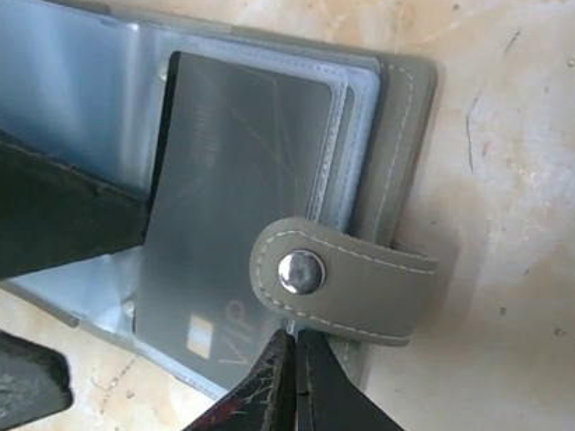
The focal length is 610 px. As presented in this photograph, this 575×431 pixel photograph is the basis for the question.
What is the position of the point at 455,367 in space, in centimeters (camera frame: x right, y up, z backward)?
(4.0, -3.6, -14.0)

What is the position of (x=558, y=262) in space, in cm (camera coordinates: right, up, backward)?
(5.8, -1.0, -12.6)

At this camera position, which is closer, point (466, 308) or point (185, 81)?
point (466, 308)

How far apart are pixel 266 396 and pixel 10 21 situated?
16.4 cm

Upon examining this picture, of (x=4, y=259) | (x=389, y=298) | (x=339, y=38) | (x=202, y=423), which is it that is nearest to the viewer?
(x=202, y=423)

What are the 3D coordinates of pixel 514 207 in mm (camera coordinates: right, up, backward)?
(50, 2, -131)

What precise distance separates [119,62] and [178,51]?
2.3cm

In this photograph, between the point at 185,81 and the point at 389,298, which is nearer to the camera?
the point at 389,298

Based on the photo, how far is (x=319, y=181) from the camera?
0.479 ft

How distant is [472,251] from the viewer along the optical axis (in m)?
0.14

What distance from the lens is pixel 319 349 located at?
12.4cm

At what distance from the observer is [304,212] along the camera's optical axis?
0.15 metres

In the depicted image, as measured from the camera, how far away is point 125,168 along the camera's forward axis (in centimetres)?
18.3

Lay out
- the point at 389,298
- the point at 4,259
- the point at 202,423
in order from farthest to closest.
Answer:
1. the point at 4,259
2. the point at 389,298
3. the point at 202,423

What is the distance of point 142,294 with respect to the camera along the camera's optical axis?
0.18 metres

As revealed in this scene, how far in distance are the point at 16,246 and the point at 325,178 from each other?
0.333 ft

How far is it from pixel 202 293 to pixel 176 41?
0.225ft

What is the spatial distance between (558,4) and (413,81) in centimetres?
3.4

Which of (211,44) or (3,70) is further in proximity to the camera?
(3,70)

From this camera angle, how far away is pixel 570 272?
0.12m

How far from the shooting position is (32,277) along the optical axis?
217 mm

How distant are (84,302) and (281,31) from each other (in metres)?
0.11

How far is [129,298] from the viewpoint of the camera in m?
0.19
